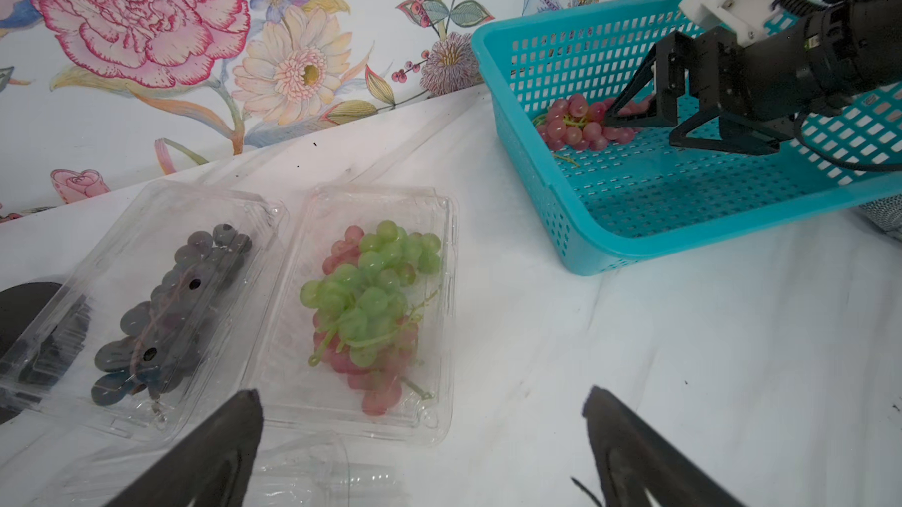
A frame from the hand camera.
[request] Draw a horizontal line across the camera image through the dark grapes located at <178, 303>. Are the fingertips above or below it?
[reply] below
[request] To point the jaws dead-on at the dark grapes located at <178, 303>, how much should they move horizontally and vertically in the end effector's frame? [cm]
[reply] left by 18.3 centimetres, down by 7.6 centimetres
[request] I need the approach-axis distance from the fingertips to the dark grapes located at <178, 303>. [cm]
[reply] 13.4 centimetres
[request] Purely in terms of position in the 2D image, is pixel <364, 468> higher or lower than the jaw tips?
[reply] lower
